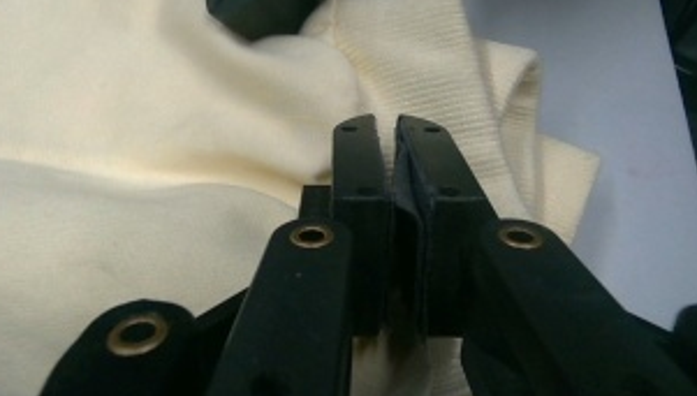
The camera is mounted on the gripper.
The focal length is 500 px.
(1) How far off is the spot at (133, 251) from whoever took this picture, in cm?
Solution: 9 cm
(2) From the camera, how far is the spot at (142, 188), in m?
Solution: 0.10 m
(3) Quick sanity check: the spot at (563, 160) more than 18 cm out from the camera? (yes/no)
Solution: no
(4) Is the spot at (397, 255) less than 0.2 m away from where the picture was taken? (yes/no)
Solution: yes
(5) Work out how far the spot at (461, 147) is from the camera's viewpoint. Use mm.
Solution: 100 mm
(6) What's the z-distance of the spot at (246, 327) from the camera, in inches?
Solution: 2 in
